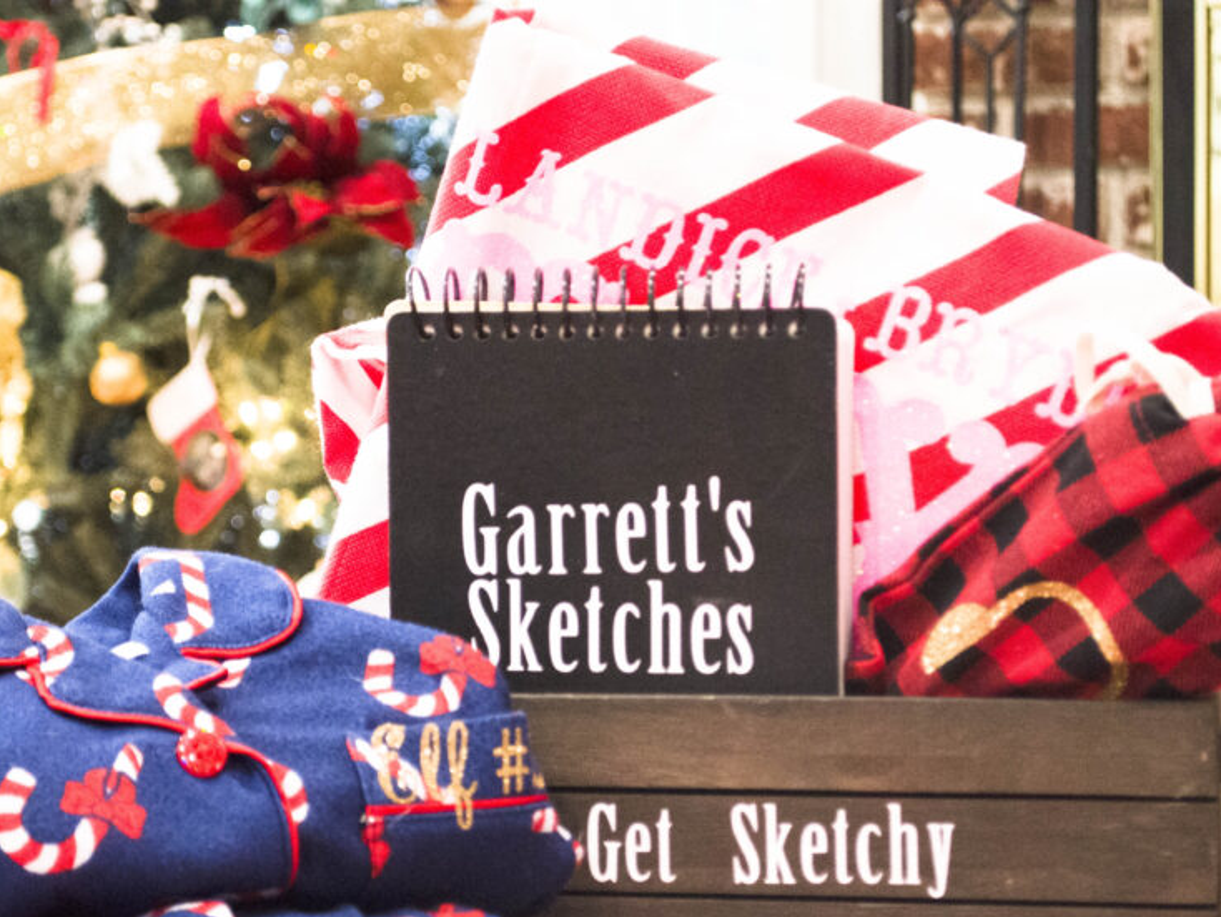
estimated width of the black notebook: 16.1 cm
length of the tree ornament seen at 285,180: 19.1 cm
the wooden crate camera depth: 87.5 cm
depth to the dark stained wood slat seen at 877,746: 87.5 cm
